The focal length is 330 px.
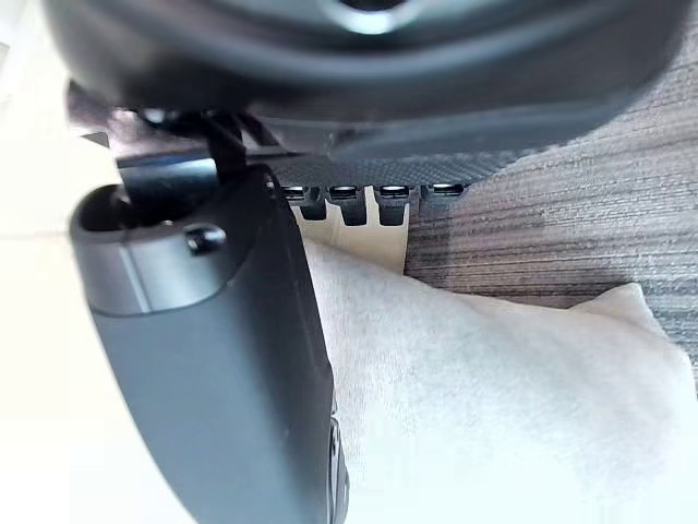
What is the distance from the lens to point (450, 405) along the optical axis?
14.4 centimetres

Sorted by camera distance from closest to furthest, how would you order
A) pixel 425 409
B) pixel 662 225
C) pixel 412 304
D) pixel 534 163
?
pixel 425 409
pixel 412 304
pixel 662 225
pixel 534 163

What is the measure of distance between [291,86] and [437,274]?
1.364 feet

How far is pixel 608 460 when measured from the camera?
0.513 ft

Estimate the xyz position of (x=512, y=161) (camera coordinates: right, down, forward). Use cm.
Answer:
(3.4, -2.3, 7.2)

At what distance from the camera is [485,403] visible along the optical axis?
14.8cm

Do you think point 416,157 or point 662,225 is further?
point 662,225

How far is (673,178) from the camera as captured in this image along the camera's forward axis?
331 millimetres

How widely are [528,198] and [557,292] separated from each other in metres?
0.118

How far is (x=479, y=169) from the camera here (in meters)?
0.078

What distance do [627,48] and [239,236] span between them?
0.215ft

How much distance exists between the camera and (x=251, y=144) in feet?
0.204

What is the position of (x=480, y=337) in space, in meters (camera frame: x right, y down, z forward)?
(0.063, 0.036, 0.168)

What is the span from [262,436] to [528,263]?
399mm

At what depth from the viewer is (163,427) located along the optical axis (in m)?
0.048

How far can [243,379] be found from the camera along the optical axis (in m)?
0.049

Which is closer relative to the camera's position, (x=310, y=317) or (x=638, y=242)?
(x=310, y=317)

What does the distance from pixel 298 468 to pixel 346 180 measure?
0.216 ft

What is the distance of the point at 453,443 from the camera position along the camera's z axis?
140 millimetres

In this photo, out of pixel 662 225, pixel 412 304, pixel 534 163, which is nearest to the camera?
pixel 412 304

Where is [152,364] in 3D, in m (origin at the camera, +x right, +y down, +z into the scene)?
(-0.028, 0.013, 0.044)

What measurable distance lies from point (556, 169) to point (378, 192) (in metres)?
0.372

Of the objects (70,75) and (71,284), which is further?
(71,284)
